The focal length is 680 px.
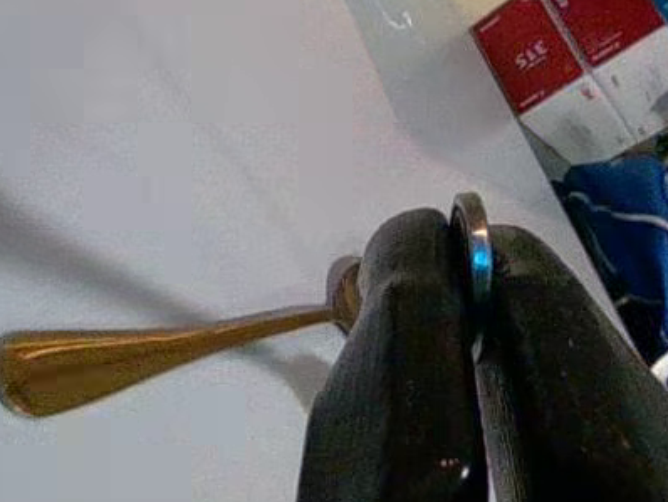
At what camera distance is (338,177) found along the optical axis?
1.006ft

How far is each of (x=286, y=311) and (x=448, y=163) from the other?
0.869ft

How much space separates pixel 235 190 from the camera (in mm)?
237

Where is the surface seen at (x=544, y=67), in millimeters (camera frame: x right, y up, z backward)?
(267, 232, -821)

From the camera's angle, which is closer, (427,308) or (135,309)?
(427,308)

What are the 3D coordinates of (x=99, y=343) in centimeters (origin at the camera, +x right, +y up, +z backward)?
(-5.4, -2.1, -16.5)

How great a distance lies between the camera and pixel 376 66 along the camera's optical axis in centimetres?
43.7

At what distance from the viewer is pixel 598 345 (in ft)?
0.218

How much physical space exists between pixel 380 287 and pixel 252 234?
0.158m

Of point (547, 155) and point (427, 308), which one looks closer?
point (427, 308)

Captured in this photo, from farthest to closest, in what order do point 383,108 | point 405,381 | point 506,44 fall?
point 506,44, point 383,108, point 405,381

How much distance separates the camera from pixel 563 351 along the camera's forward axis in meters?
0.066

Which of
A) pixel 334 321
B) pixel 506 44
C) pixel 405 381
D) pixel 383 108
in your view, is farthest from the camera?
pixel 506 44

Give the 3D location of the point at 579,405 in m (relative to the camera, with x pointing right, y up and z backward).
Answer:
(0.022, -0.014, -0.061)

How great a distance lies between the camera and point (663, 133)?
3.671ft

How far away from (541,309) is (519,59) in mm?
836

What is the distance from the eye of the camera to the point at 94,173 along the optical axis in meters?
0.190

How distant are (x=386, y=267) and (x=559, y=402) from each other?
0.029 m

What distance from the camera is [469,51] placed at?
749mm

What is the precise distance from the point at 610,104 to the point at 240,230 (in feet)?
2.651

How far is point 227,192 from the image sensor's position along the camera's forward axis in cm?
23.3

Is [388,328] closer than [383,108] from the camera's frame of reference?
Yes
